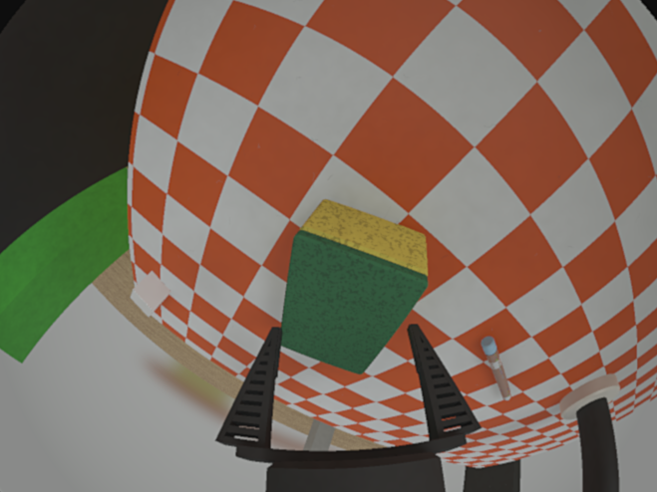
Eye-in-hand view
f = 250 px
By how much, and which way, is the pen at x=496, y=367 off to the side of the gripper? Right 12.4 cm.
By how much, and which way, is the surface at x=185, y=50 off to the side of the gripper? Left 9.1 cm.
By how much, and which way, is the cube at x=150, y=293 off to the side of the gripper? Left 20.5 cm.
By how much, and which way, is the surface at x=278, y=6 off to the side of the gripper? Left 3.2 cm.
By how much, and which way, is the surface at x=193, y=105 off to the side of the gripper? Left 8.8 cm.
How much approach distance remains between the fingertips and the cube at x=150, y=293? 7.0 cm.
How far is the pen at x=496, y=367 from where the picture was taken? 16.0 cm.
